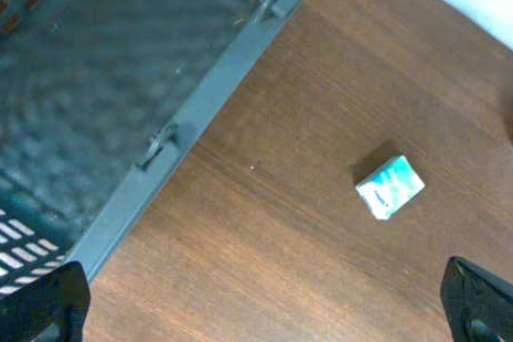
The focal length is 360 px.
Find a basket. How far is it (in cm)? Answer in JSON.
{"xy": [86, 52], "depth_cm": 42.3}
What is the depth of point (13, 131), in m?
0.40
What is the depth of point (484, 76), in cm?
55.0
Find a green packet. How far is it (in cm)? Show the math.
Location: (393, 184)
Endpoints: (368, 205), (413, 170)
Size in the image = √((413 - 368)² + (205 - 170)²) = 57 px
Actual size ≈ 7.7 cm
Distance from the camera = focal length × actual size / size in the image = 360 × 7.7 / 57 = 48.6 cm
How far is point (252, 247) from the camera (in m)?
0.45
